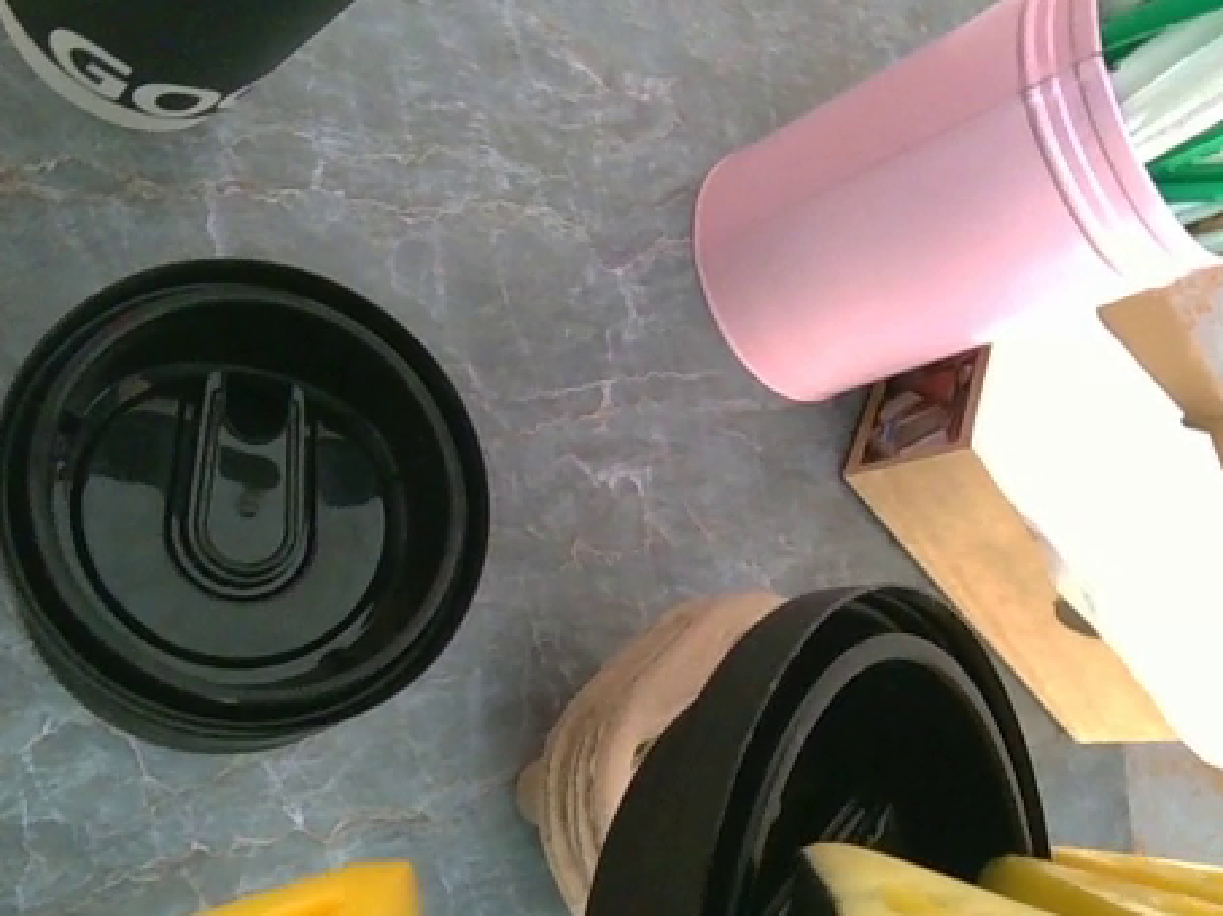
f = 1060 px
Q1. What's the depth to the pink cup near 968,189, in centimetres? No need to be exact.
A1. I'd say 32 cm.

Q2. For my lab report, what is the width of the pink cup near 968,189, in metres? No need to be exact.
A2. About 0.10 m, judging by the image.

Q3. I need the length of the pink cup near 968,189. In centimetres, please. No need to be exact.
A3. Roughly 15 cm at its longest.

